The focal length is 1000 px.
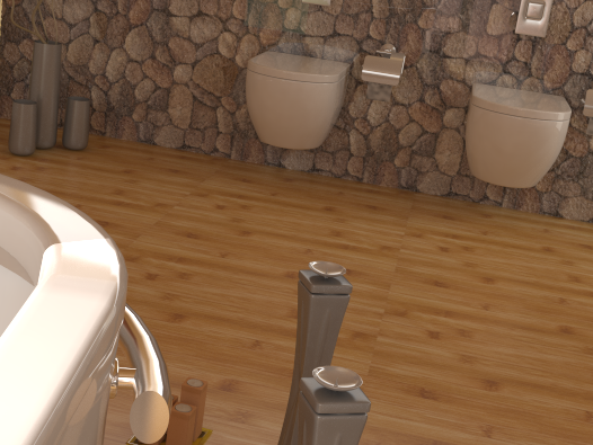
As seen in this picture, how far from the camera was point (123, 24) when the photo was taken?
438 cm

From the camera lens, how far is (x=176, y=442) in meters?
2.02

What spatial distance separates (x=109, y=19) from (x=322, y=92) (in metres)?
1.14

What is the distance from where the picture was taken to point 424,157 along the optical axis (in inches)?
169

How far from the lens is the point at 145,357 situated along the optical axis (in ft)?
3.65

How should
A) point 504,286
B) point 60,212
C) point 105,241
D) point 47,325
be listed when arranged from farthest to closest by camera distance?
point 504,286, point 60,212, point 105,241, point 47,325

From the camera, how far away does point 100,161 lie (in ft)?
13.5

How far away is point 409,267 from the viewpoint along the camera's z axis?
11.1 ft

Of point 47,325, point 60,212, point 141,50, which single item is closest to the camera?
point 47,325

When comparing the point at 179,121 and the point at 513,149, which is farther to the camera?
the point at 179,121

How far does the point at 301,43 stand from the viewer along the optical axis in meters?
4.27

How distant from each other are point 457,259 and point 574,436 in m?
1.22

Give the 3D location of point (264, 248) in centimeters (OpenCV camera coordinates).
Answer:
(-11, 9, 335)

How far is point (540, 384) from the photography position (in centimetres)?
263

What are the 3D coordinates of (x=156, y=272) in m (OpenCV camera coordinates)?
(-0.42, 0.15, 2.99)

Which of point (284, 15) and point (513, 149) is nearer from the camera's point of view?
point (513, 149)

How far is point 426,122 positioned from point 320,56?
53 cm

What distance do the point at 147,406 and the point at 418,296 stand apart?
7.07 ft

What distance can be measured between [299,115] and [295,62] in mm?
284

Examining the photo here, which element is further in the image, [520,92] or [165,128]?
[165,128]

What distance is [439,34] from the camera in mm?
4160

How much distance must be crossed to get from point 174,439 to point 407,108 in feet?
8.30

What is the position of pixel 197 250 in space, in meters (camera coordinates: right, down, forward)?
(-0.32, 0.09, 3.23)
